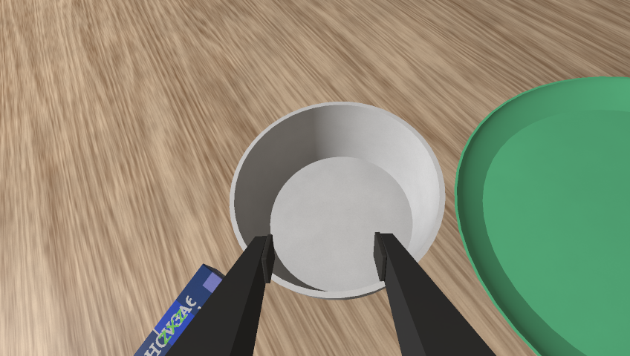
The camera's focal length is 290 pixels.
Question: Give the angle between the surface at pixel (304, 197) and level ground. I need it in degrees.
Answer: 0 deg

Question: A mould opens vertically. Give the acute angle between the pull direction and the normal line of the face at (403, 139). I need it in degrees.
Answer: 87 deg

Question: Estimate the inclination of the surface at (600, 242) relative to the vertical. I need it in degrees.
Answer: 90 deg

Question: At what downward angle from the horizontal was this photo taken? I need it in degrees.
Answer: 61 deg

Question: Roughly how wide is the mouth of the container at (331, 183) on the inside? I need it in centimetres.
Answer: 12.5 cm

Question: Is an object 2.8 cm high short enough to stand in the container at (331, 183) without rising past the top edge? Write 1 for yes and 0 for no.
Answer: 1

